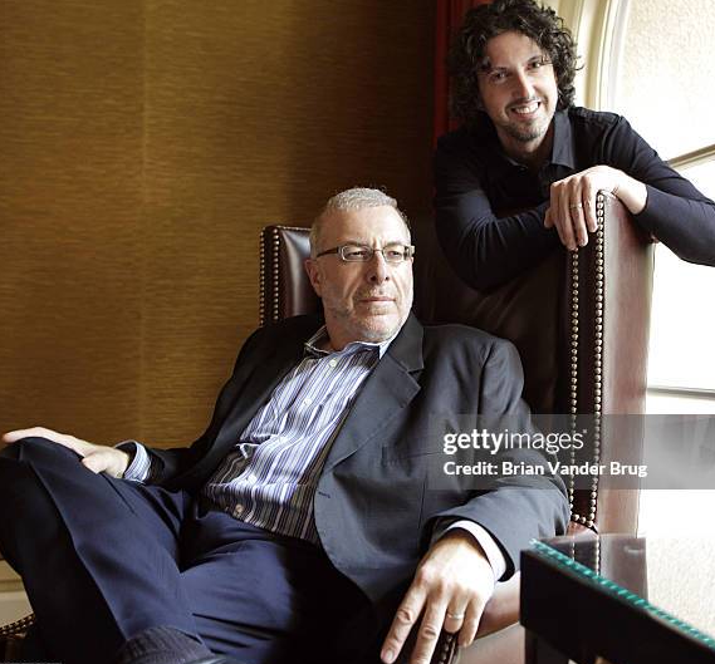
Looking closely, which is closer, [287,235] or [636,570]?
[636,570]

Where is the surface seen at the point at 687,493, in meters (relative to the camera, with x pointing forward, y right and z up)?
(2.04, 0.80, -0.39)

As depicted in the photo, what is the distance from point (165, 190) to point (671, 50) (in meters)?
1.61

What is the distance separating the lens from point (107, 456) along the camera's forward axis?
5.61 feet

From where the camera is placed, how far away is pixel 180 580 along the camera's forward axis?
1.31m

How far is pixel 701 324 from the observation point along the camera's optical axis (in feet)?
6.95

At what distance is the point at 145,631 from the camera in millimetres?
1130

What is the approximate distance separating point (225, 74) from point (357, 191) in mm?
1261

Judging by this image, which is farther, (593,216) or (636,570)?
(593,216)

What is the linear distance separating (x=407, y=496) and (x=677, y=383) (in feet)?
3.45

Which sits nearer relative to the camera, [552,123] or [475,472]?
[475,472]

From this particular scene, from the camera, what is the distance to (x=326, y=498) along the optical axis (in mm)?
1464

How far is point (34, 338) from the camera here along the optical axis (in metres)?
2.74

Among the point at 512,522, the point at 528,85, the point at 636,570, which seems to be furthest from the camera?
the point at 528,85

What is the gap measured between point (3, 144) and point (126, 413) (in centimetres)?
95

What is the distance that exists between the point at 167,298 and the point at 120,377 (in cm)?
31

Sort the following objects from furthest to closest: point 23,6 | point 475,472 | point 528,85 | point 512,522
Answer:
point 23,6 > point 528,85 > point 475,472 > point 512,522

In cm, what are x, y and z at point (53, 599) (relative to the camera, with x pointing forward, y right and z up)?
(124, -44, -39)

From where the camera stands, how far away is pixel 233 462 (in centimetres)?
172

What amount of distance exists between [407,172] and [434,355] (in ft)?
5.11

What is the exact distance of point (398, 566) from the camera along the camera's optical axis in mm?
1384

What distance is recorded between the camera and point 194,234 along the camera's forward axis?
9.41 feet

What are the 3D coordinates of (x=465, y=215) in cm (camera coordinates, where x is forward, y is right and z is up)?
(187, 24, 26)
